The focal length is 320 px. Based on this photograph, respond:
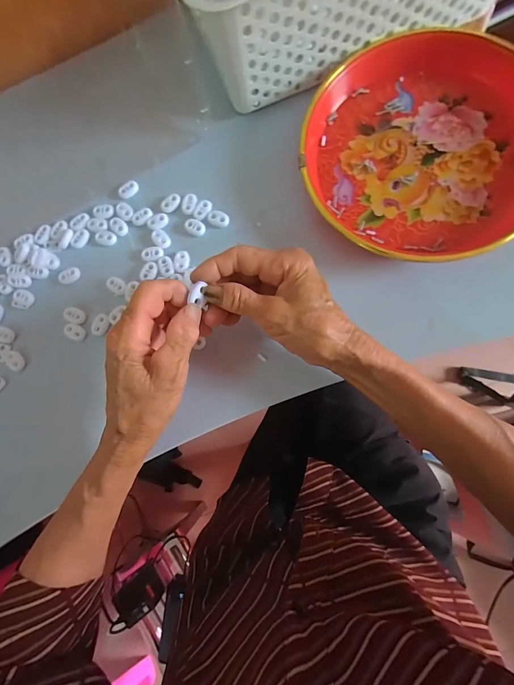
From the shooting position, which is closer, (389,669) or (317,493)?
(389,669)

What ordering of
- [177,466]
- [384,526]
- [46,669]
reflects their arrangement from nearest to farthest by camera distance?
[46,669], [384,526], [177,466]

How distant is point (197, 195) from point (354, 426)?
32.9 cm

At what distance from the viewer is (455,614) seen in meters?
0.331

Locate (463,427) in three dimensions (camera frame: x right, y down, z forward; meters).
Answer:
(0.144, 0.060, 0.227)

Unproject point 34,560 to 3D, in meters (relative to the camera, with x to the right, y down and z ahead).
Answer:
(-0.168, 0.165, 0.245)

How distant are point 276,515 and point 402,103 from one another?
0.470 meters

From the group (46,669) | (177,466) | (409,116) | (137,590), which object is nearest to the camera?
(46,669)

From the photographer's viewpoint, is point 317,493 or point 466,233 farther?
point 317,493

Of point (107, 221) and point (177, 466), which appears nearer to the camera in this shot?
point (107, 221)

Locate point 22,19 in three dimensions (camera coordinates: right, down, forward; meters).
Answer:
(-0.236, -0.325, 0.326)

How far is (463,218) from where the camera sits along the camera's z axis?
0.300 metres

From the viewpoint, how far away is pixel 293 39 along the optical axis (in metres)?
0.278

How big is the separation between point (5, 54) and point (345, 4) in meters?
0.346

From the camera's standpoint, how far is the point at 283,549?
0.331 m

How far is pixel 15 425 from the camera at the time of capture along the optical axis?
36.6 cm

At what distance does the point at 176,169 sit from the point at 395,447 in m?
0.408

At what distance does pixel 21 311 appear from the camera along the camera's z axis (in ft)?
1.106

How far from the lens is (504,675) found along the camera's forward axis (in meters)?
0.184

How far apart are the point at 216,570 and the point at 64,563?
0.611 ft

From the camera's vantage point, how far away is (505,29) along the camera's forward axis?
41.96 inches

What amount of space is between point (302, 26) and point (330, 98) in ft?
0.232

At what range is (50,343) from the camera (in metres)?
0.367
